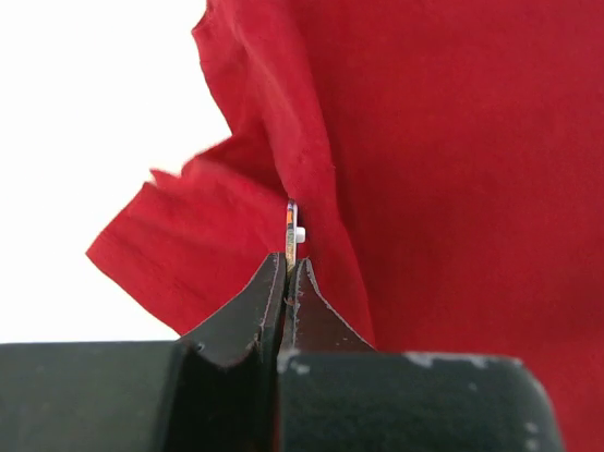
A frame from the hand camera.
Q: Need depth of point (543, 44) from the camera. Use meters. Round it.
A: 0.26 meters
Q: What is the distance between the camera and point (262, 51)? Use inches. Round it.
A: 9 inches
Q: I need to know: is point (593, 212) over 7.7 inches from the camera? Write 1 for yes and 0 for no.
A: 1
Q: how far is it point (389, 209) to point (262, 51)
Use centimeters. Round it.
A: 12 centimeters
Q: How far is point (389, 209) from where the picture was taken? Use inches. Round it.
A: 11 inches
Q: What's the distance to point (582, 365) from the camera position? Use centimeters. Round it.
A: 27 centimeters
